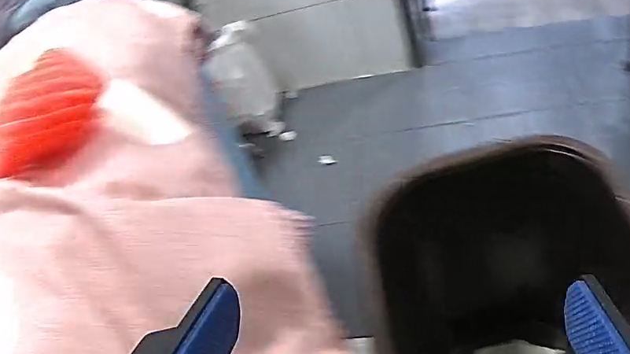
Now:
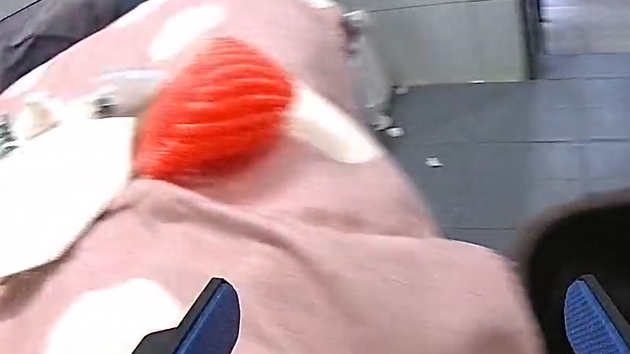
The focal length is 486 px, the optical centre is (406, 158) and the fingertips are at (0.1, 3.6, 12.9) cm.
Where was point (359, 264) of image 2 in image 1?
[136, 221]
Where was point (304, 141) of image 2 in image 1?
[115, 130]
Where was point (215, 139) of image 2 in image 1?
[35, 134]
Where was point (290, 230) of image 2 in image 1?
[84, 200]
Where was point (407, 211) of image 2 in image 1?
[202, 178]
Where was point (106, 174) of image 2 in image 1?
out of view
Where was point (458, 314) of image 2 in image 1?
[226, 259]
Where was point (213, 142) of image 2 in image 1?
[35, 138]
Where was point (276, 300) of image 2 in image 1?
[68, 258]
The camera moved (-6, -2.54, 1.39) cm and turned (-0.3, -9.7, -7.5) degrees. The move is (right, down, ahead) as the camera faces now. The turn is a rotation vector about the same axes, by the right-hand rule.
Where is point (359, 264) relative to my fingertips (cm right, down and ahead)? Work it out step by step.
Same point in image 1: (136, 221)
Lens distortion: too large to triangulate
Depth ~ 16.4 cm
Right of the camera = (x - centre x) * depth / focal length = (359 - 406) * 16.4 / 486 = -1.6 cm
Down from the camera = (y - centre y) * depth / focal length = (264 - 158) * 16.4 / 486 = 3.6 cm
Offset = (right, down, depth) - fingertips = (-1.6, 3.6, 16.4) - (0.1, 3.6, 12.9) = (-1.7, 0.0, 3.5) cm
If I closed now, would that point be between the fingertips? no
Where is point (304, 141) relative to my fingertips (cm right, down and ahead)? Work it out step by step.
Same point in image 1: (115, 130)
Lens distortion: too large to triangulate
Depth ~ 23.4 cm
Right of the camera = (x - centre x) * depth / focal length = (304 - 406) * 23.4 / 486 = -4.9 cm
Down from the camera = (y - centre y) * depth / focal length = (141 - 158) * 23.4 / 486 = -0.8 cm
Offset = (right, down, depth) - fingertips = (-4.9, -0.8, 23.4) - (0.1, 3.6, 12.9) = (-5.0, -4.4, 10.5) cm
If I closed now, would that point be between the fingertips? no
